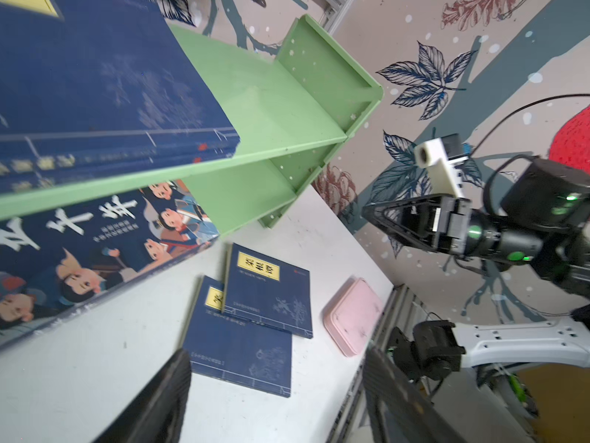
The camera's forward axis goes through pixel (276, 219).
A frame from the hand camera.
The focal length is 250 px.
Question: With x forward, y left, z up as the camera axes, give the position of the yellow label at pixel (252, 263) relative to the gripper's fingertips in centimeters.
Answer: (39.0, 4.7, -3.5)

